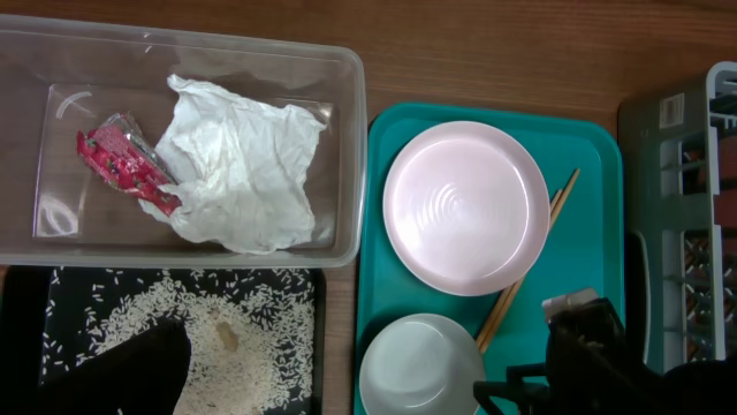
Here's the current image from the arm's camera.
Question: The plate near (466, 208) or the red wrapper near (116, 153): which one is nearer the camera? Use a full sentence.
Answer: From the camera's viewpoint, the closer of the plate near (466, 208) and the red wrapper near (116, 153) is the red wrapper.

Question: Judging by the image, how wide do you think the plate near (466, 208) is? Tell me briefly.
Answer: Width-wise, the plate near (466, 208) comes in at 0.186 m.

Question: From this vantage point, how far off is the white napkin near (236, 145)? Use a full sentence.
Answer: In camera coordinates, the white napkin near (236, 145) has a depth of 0.373 m.

